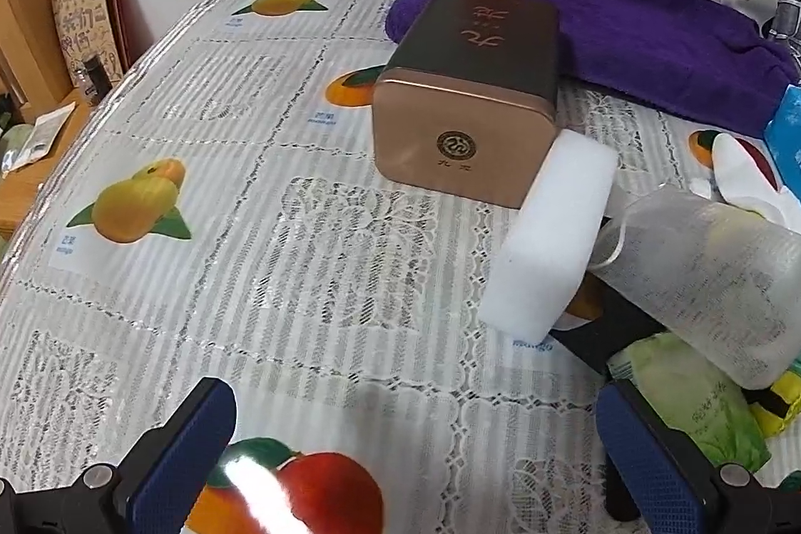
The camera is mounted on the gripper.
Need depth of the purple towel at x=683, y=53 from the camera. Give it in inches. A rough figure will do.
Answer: 13
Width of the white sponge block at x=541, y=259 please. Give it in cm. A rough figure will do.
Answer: 3
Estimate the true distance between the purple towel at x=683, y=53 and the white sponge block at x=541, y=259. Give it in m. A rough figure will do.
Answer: 0.33
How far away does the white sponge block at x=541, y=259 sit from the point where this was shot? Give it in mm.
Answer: 139
